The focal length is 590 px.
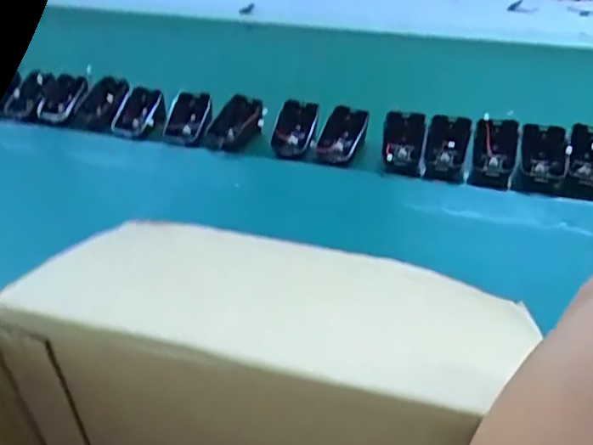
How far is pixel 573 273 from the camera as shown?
57.9cm

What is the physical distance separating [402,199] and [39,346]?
0.391m

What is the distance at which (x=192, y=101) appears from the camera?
0.719 metres

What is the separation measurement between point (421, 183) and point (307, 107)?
0.172 meters

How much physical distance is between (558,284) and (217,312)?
344 millimetres

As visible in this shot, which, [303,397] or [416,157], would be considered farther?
[416,157]

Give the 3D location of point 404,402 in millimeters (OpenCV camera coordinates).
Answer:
(59, 98, 323)

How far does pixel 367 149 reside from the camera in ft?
2.199

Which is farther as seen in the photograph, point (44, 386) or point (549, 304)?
point (549, 304)

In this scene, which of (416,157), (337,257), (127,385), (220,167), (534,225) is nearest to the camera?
(127,385)

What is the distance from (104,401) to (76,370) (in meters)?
0.033

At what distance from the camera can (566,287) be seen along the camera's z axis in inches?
23.57

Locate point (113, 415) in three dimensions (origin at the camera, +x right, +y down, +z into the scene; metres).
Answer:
(-0.127, 0.134, 0.412)

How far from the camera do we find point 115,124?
728mm

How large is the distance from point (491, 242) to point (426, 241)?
0.076m

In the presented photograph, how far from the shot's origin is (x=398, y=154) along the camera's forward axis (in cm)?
64.6

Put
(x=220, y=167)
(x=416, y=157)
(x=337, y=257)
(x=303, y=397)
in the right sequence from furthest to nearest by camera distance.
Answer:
(x=220, y=167) → (x=416, y=157) → (x=337, y=257) → (x=303, y=397)

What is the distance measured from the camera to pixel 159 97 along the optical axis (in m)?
0.728

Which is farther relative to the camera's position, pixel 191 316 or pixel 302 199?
pixel 302 199

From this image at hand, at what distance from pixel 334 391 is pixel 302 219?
44.1 centimetres

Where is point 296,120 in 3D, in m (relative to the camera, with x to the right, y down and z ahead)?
(0.000, -0.119, 0.689)

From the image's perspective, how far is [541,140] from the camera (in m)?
0.634

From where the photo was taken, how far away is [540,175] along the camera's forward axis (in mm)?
597
